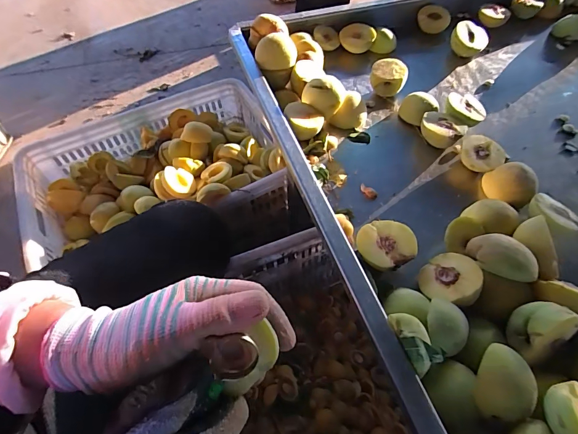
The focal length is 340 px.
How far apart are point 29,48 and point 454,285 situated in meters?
1.94

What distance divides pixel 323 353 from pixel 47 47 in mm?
1736

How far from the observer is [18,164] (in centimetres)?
68.9

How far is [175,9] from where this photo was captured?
1624 mm

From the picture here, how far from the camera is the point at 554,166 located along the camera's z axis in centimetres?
50.6

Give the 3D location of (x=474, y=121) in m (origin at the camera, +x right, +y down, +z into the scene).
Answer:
(0.280, -0.144, 0.518)

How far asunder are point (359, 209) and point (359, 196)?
2.1 centimetres

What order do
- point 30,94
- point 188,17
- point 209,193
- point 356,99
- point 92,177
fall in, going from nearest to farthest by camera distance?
point 356,99 < point 209,193 < point 92,177 < point 30,94 < point 188,17

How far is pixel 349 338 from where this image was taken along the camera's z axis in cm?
65.7

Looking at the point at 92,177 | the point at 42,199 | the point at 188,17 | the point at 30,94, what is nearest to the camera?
the point at 42,199

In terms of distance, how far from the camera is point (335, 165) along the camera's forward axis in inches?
19.79

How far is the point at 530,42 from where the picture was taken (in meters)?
0.69

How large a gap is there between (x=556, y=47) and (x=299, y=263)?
0.66m

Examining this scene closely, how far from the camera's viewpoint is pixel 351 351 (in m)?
0.64

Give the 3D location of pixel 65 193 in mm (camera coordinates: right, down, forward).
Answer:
(-471, -50, 724)

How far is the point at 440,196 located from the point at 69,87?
1.43m

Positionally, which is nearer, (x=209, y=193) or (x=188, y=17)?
(x=209, y=193)

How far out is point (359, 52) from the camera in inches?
26.22

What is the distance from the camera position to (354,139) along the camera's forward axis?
1.759 feet

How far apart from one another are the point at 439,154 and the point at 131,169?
63.3 centimetres

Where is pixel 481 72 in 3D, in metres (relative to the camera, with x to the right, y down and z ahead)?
(0.355, -0.267, 0.635)

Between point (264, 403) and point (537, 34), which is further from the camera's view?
point (537, 34)

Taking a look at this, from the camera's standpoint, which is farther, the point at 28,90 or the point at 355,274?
the point at 28,90
